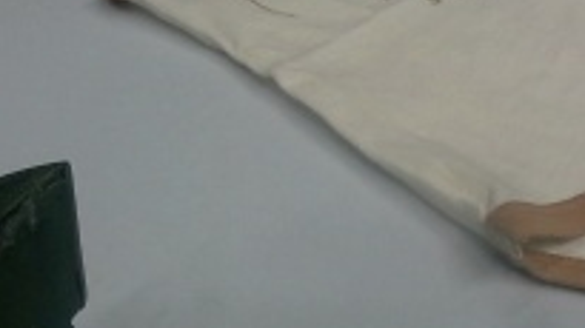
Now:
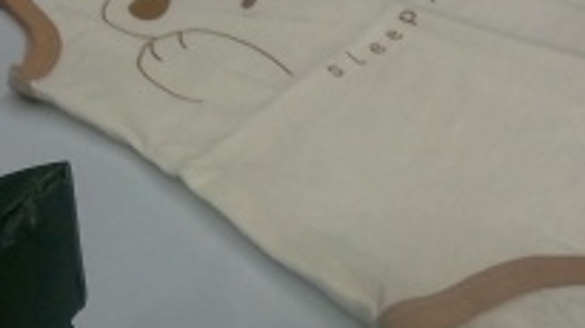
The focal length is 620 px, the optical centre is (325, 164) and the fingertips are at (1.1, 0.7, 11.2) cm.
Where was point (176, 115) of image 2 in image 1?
[268, 25]
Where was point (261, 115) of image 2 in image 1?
[355, 31]
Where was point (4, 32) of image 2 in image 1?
out of view
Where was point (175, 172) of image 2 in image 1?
[266, 73]
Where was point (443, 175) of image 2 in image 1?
[551, 98]
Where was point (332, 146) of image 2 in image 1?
[430, 64]
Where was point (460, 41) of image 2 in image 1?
out of view
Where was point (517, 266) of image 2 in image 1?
out of view
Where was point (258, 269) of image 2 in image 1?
[353, 169]
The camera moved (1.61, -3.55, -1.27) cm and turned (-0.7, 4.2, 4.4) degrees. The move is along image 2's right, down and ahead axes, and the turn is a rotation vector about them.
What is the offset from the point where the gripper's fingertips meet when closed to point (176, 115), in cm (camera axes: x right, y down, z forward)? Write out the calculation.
Same point in image 1: (268, 25)
Lens distortion: small
With the camera's turn undone = (268, 25) rotated by (0.7, -4.2, -4.4) degrees = (211, 22)
Shift in y = 22 - 115 = -93 px
Pixels from centre = 22 - 164 = -142 px
Depth = (focal length × move down - pixels from centre × move ahead) / shift = (620 × (-3.55) - (-142) × (-1.27)) / (-93) = (-2201 - 180.34) / (-93) = -2381.34 / (-93) = 25.6 cm
Right of the camera = (x - centre x) × depth / focal length = (176 - 325) × 25.6 / 620 = -6.2 cm
Down from the camera = (y - centre y) × depth / focal length = (115 - 164) × 25.6 / 620 = -2.0 cm
Offset = (right, down, depth) - fingertips = (-6.2, -2.0, 25.6) - (1.1, 0.7, 11.2) = (-7.3, -2.7, 14.4) cm
Would the fingertips close on that exact spot? no
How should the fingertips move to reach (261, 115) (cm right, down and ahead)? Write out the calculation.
Same point in image 1: (355, 31)
Lens distortion: small
With the camera's turn undone = (355, 31) rotated by (0.7, -4.2, -4.4) degrees = (299, 23)
Shift in y = 23 - 115 = -92 px
Pixels from centre = 23 - 164 = -141 px
Depth = (focal length × move down - pixels from centre × move ahead) / shift = (620 × (-3.55) - (-141) × (-1.27)) / (-92) = (-2201 - 179.07) / (-92) = -2380.07 / (-92) = 25.9 cm
Right of the camera = (x - centre x) × depth / focal length = (261 - 325) × 25.9 / 620 = -2.7 cm
Down from the camera = (y - centre y) × depth / focal length = (115 - 164) × 25.9 / 620 = -2.0 cm
Offset = (right, down, depth) - fingertips = (-2.7, -2.0, 25.9) - (1.1, 0.7, 11.2) = (-3.8, -2.7, 14.7) cm
Would the fingertips close on that exact spot? no
